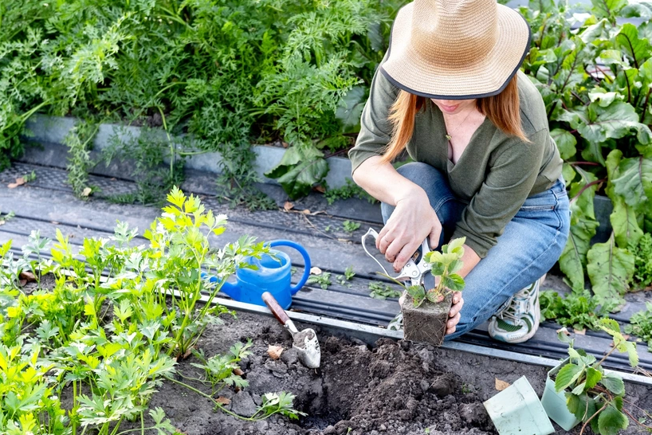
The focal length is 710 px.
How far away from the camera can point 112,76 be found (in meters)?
4.04

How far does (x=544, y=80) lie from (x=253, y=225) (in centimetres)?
165

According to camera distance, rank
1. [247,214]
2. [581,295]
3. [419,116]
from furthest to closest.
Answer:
1. [247,214]
2. [581,295]
3. [419,116]

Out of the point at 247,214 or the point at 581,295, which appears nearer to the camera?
the point at 581,295

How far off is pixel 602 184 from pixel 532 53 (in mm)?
748

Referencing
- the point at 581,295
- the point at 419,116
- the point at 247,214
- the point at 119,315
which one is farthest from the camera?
the point at 247,214

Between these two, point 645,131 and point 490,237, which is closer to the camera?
point 490,237

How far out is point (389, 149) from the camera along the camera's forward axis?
267 centimetres

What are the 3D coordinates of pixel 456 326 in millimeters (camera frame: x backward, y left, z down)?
(-2694, -488, 408)

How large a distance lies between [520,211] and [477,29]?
0.94 meters

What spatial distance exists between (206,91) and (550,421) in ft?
7.97

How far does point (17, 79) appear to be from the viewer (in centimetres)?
407

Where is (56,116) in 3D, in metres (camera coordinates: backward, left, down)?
(-4.24, 1.61, -0.60)

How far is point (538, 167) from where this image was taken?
2.52 meters

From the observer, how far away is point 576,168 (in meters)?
3.56

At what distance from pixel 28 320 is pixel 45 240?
12.1 inches

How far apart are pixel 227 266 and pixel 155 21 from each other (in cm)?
213

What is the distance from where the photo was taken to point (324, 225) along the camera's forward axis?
12.5ft

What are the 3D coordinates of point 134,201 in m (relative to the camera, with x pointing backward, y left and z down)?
(-3.95, 1.07, -0.09)

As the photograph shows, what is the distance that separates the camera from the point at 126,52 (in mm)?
3979

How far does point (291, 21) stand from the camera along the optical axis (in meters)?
3.71

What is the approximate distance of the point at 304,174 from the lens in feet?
12.4

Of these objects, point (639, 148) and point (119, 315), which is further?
point (639, 148)
